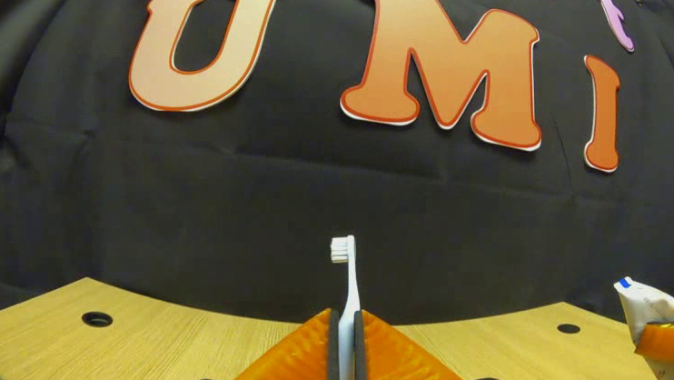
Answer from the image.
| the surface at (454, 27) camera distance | 17 inches |
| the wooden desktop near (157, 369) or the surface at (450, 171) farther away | The surface at (450, 171) |
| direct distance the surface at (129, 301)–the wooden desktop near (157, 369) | 9 inches |
